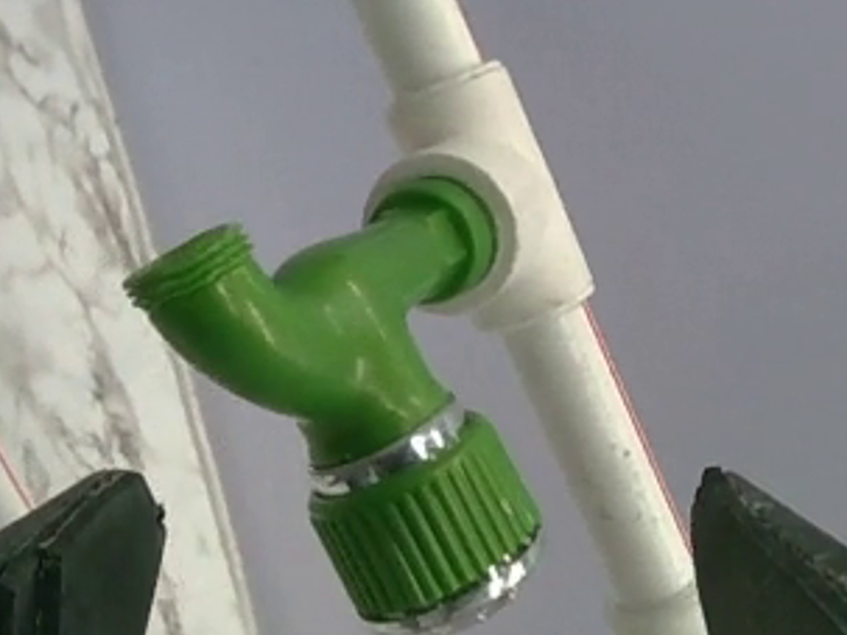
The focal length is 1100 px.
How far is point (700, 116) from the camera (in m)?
0.682
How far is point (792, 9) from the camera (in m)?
0.662
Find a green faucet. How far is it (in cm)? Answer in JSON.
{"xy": [356, 373], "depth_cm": 18.6}
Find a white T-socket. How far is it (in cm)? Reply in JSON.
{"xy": [538, 244], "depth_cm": 26.6}
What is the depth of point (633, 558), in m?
0.294
